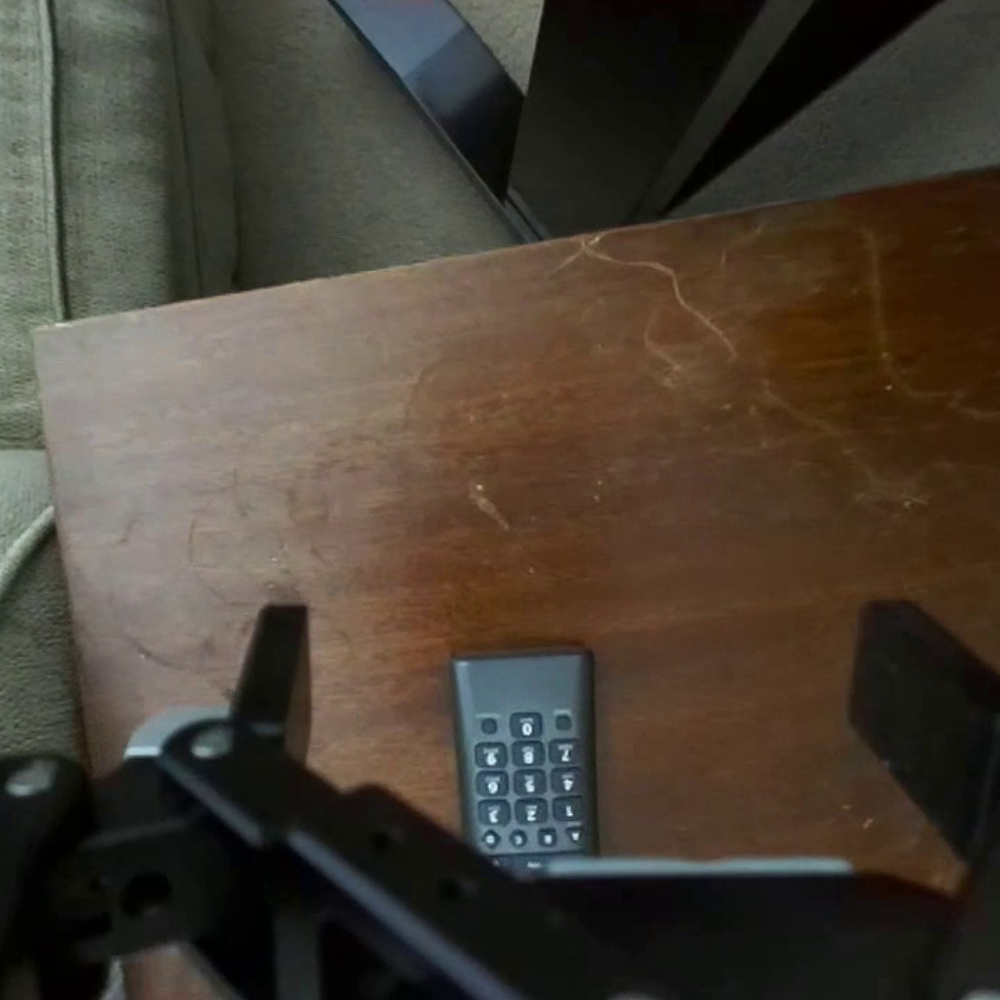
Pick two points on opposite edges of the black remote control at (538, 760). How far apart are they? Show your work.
True span ≈ 4.7 cm
Edges: (458, 763), (593, 758)
Apparent span = √((593 - 458)² + (763 - 758)²) = 135 px
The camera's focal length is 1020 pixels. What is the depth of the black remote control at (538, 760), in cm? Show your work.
Distance from the camera = focal length · true span / apparent span = 1020 · 4.7 / 135 = 35.5 cm
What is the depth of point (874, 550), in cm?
37.3
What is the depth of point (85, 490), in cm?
39.4
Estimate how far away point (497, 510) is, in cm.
38.3
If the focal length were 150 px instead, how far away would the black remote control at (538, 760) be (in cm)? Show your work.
Distance from the camera = focal length · true span / apparent span = 150 · 4.7 / 135 = 5.2 cm
